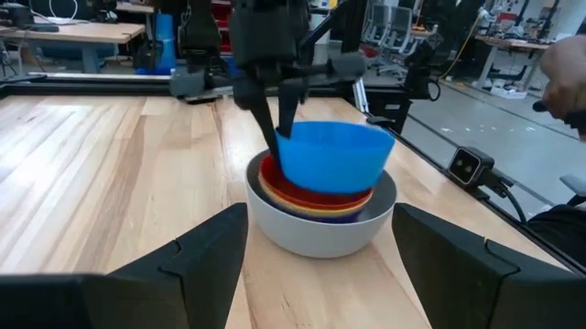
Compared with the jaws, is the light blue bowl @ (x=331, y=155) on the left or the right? right
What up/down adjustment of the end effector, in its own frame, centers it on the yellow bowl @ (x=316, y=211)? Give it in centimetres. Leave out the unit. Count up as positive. -6.9
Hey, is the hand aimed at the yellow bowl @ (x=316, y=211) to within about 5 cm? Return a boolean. False
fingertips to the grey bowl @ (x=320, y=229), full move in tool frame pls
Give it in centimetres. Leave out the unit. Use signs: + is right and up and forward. 1.1, -8.1, 12.3
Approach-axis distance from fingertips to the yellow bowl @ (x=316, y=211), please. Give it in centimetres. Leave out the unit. 13.2
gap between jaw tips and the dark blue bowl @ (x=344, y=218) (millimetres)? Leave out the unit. 161
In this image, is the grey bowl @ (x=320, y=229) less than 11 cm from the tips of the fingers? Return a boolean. False
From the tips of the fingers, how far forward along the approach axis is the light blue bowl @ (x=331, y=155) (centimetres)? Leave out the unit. 13.2
